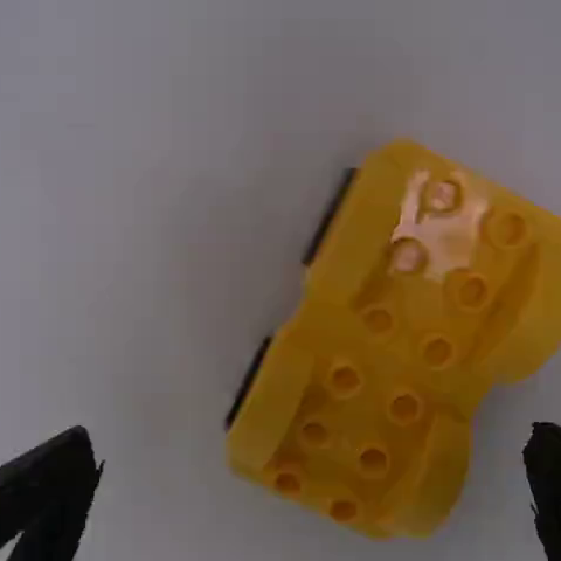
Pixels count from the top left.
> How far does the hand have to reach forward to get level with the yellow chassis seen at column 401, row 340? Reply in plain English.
The approach depth from the fingertips to the yellow chassis seen at column 401, row 340 is about 20 millimeters.
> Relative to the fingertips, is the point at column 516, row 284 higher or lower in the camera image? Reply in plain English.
The point at column 516, row 284 is higher in the camera image.
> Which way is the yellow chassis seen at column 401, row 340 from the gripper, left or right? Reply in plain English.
From the hand's current position, the yellow chassis seen at column 401, row 340 is to the right.
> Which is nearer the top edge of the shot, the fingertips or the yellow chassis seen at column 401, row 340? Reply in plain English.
The yellow chassis seen at column 401, row 340 is closer to the top edge than the fingertips.
